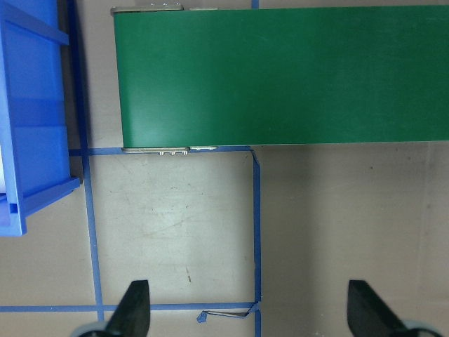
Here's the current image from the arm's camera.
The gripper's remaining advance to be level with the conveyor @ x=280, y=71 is 228 millimeters.
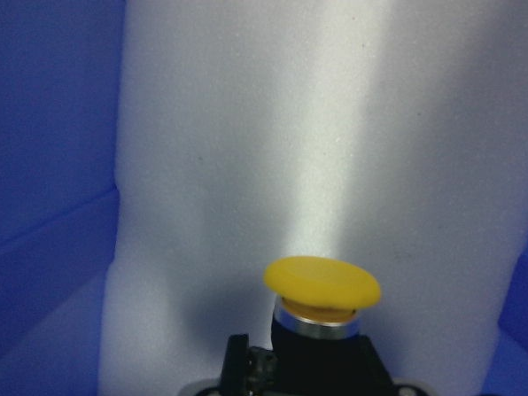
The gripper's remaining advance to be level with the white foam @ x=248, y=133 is 15 millimeters.
